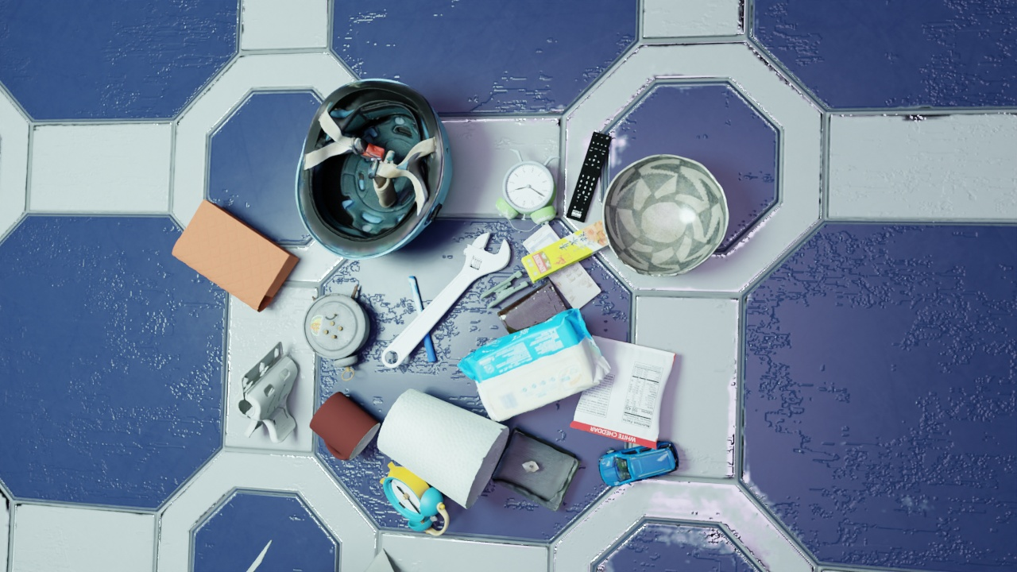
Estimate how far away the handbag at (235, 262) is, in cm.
118.9
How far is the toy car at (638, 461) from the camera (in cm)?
108.5
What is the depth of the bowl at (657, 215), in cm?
107.2
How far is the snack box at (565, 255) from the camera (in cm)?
110.7
